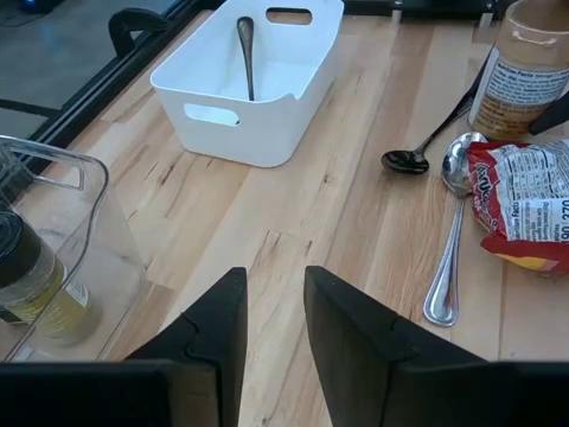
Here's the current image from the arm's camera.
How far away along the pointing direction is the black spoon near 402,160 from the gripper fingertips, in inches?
9.3 in.
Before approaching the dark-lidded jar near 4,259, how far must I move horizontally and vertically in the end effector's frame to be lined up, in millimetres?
Left by 145 mm and down by 39 mm.
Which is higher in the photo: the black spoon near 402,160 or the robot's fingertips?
The black spoon near 402,160.
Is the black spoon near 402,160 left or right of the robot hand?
Right.
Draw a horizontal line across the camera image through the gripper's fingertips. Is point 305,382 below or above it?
Below.
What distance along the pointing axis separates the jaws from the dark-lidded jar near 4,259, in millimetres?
95 mm.
